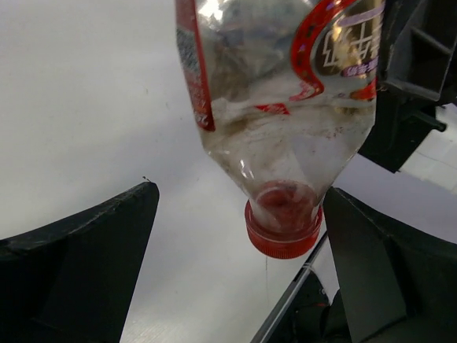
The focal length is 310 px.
the red-labelled bottle near (275, 84) left or right of hand ... right
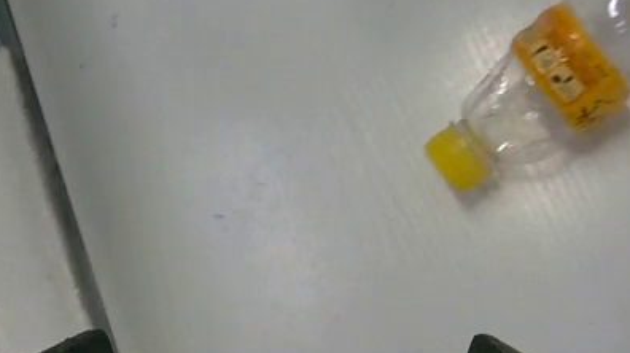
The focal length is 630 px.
the orange-labelled bottle left or right of hand ... right
